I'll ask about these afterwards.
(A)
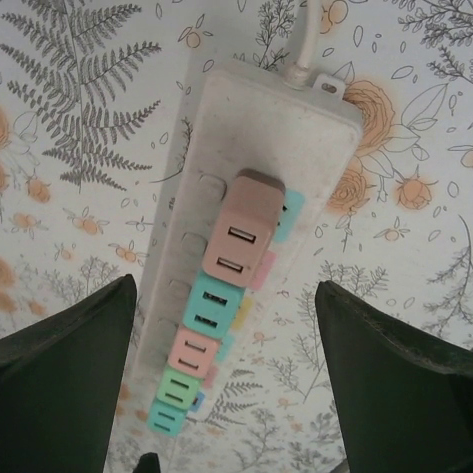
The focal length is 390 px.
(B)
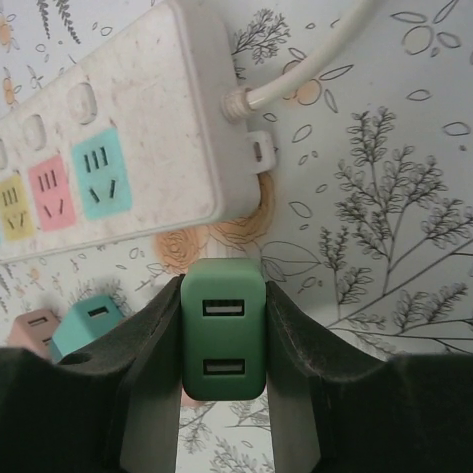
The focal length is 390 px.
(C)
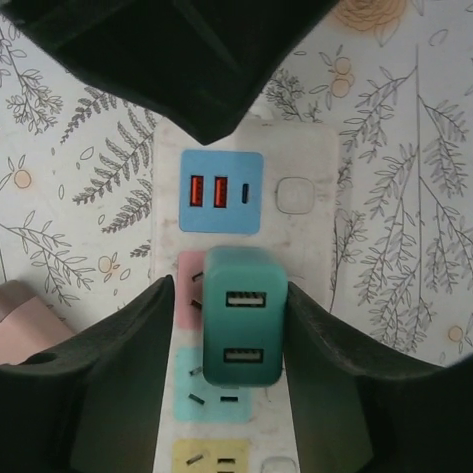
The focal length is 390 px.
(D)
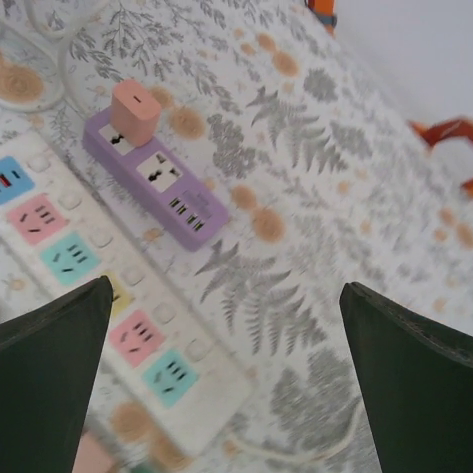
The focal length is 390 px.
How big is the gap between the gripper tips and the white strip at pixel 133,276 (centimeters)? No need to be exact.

20 cm

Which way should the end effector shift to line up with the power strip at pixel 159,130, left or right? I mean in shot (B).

left

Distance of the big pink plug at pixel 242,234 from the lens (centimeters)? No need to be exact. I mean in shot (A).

17 cm

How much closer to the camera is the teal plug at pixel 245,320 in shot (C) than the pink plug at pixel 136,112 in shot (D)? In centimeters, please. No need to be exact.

22 cm

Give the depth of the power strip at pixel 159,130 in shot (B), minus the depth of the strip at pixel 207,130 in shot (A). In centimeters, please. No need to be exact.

-5 cm

